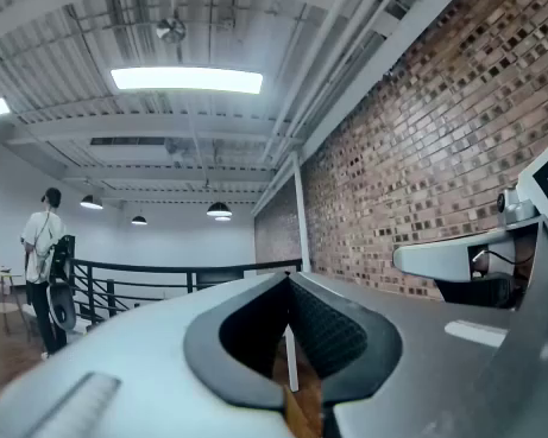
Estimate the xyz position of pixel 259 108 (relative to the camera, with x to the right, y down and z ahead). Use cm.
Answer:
(-22.2, -152.1, 219.7)

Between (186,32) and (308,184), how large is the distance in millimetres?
2317

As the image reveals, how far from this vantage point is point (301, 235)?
2.403 metres

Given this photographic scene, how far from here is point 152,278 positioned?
20.218 ft

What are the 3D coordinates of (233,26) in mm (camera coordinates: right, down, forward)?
(-405, -1655, 1026)

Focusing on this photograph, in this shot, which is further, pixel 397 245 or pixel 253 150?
pixel 253 150

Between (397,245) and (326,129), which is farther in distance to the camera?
(326,129)

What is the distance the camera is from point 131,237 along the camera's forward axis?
6.160 m

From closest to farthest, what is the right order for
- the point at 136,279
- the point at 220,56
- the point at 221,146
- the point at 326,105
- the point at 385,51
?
the point at 385,51 → the point at 220,56 → the point at 326,105 → the point at 221,146 → the point at 136,279

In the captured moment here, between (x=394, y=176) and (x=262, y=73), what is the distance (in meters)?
1.239

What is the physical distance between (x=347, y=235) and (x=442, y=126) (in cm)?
124.9

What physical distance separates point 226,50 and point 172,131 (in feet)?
4.121

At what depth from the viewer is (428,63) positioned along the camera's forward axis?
0.635 m

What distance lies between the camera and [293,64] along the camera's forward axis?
58.89 inches

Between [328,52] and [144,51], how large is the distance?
6.184 feet

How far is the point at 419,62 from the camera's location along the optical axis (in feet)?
2.270

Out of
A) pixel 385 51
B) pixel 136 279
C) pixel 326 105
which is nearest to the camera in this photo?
pixel 385 51

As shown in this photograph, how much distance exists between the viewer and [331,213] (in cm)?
198.7

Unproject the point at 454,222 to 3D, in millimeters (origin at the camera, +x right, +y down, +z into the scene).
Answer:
(988, 65, 731)

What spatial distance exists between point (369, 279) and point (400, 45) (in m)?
1.938

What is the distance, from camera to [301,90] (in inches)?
72.55

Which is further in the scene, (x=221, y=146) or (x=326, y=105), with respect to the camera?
(x=221, y=146)

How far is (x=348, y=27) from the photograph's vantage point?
2.535 ft
